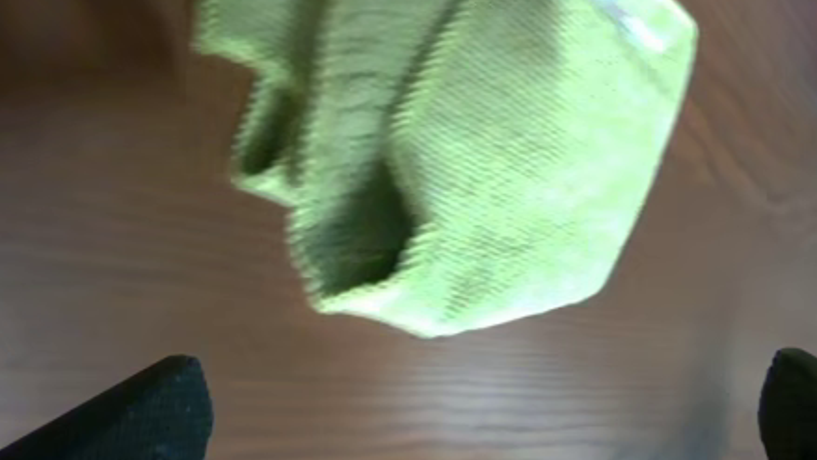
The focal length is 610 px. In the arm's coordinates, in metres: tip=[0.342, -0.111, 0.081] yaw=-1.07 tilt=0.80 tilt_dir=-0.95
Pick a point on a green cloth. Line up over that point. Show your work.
Green cloth: at (462, 41)
Going straight down, the gripper lands at: (293, 259)
Gap right in the image ≈ 0.047 m
Gap up in the image ≈ 0.042 m
Image right, in the arm's axes = (cos(yaw), sin(yaw)) = (cos(-1.07), sin(-1.07)) = (0.480, -0.877)
Image up, in the arm's axes = (-sin(yaw), cos(yaw)) = (0.877, 0.480)
Move = gap right · image right + gap up · image up = 0.047 · (0.480, -0.877) + 0.042 · (0.877, 0.480) = (0.059, -0.021) m
Goal = tip + move = (0.342, -0.111) + (0.059, -0.021) = (0.401, -0.132) m
Length of the move = √(0.059² + (-0.021)²) = 0.063 m
Lined up to begin with (within 0.02 m)? 0.063 ≥ 0.02, so no
